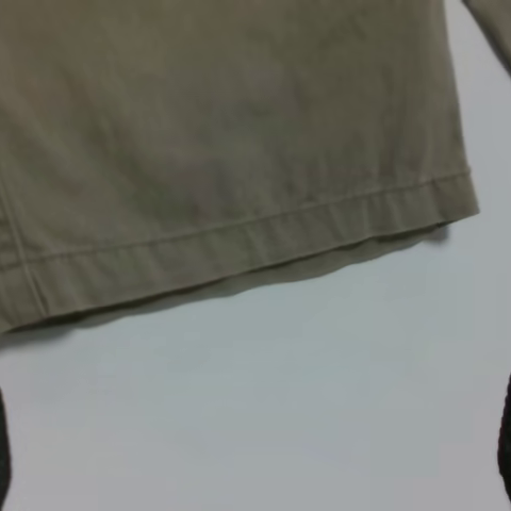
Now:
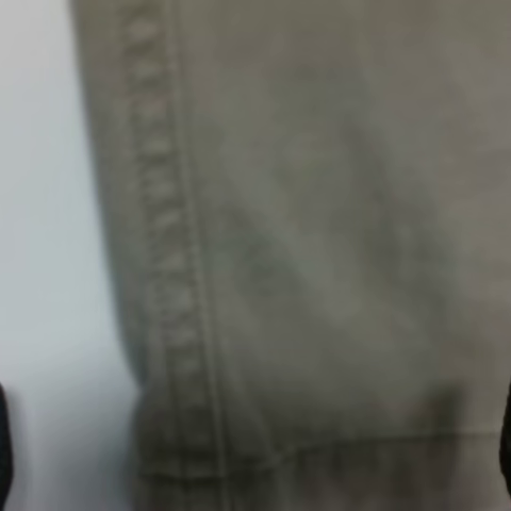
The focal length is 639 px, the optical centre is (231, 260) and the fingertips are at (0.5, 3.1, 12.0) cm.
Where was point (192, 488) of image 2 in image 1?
[6, 271]
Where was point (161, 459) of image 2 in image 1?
out of view
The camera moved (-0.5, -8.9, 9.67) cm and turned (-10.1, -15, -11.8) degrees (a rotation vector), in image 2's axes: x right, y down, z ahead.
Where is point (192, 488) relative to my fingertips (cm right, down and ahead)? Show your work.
In image 1: (6, 271)
Lens distortion: small
Corrected for the turn = (6, 271) rotated by (10.1, 15, 11.8) degrees = (193, 132)
Parallax in y = 132 − 488 = -356 px
Pixels from centre = 132 − 260 = -128 px
Depth = (focal length × move down − pixels from centre × move ahead) ÷ parallax = (639 × (-8.9) − (-128) × 9.67) ÷ (-356) = (-5687.1 − (-1237.76)) ÷ (-356) = -4449.34 ÷ (-356) = 12.5 cm
Right of the camera = (x − centre x) × depth ÷ focal length = (192 − 231) × 12.5 ÷ 639 = -0.8 cm
Down from the camera = (y − centre y) × depth ÷ focal length = (488 − 260) × 12.5 ÷ 639 = 4.5 cm
Offset = (right, down, depth) − fingertips = (-0.8, 4.5, 12.5) − (0.5, 3.1, 12.0) = (-1.3, 1.4, 0.5) cm
Would the fingertips close on that exact spot? maybe
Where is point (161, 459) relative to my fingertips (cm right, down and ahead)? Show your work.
In image 1: out of view, so can't triangulate
Depth ≈ 12.4 cm
Right of the camera = (x − centre x) × depth ÷ focal length = (161 − 231) × 12.4 ÷ 639 = -1.4 cm
Down from the camera = (y − centre y) × depth ÷ focal length = (459 − 260) × 12.4 ÷ 639 = 3.9 cm
Offset = (right, down, depth) − fingertips = (-1.4, 3.9, 12.4) − (0.5, 3.1, 12.0) = (-1.9, 0.8, 0.4) cm
Would the fingertips close on that exact spot? yes
